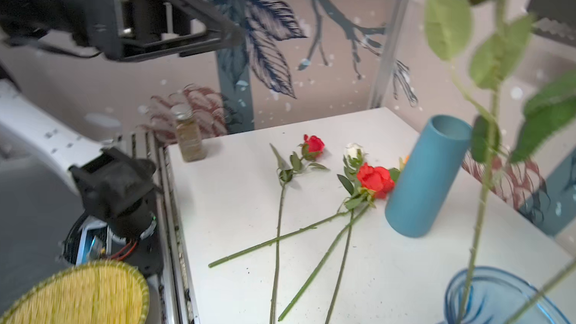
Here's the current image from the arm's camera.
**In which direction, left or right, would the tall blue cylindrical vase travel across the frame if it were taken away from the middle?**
Right

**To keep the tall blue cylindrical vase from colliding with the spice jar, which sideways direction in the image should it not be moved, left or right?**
Left

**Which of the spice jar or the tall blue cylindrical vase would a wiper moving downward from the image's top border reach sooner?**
The spice jar

